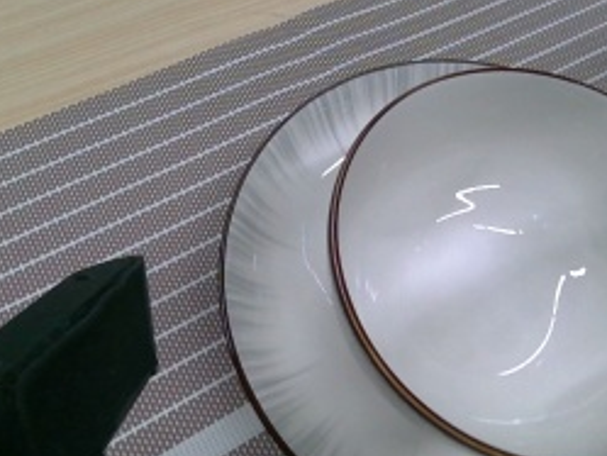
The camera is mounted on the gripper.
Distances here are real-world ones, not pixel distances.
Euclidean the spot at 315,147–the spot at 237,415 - 10.5 cm
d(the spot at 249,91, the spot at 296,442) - 15.9 cm
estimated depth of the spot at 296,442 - 15.7 cm
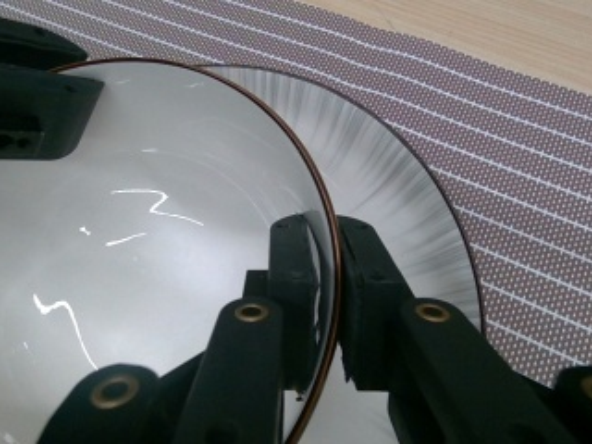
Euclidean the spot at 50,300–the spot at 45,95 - 7.6 cm
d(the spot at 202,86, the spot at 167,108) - 1.5 cm
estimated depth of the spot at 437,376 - 5.4 cm
